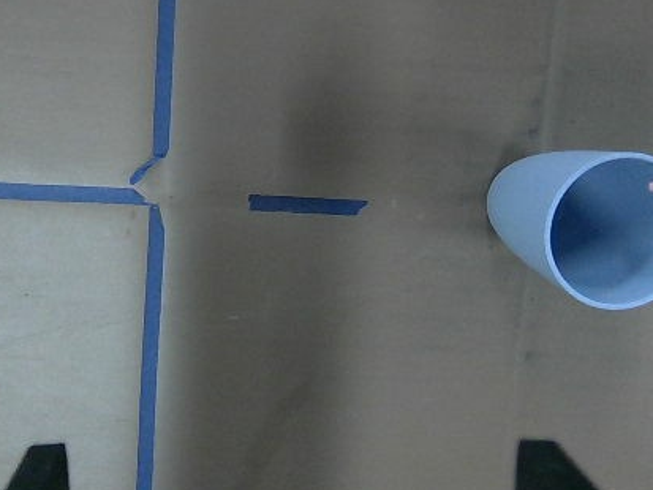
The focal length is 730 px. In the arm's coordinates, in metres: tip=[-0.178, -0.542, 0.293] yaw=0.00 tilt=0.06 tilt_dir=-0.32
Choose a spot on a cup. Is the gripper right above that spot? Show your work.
Cup: pixel (574, 214)
Spot straight below the gripper: (233, 219)
Gap right in the image ≈ 0.213 m
Gap up in the image ≈ 0.002 m
Image right, in the arm's axes = (cos(yaw), sin(yaw)) = (cos(0.00), sin(0.00)) = (1.000, 0.000)
Image up, in the arm's axes = (-sin(yaw), cos(yaw)) = (0.000, 1.000)
Move = gap right * image right + gap up * image up = 0.213 * (1.000, 0.000) + 0.002 * (0.000, 1.000) = (0.213, 0.002) m
New position = tip + move = (-0.178, -0.542) + (0.213, 0.002) = (0.035, -0.540) m
Length of the move = sqrt(0.213^2 + 0.002^2) = 0.213 m
Lined up (within 0.02 m)? 0.213 >= 0.02, so no
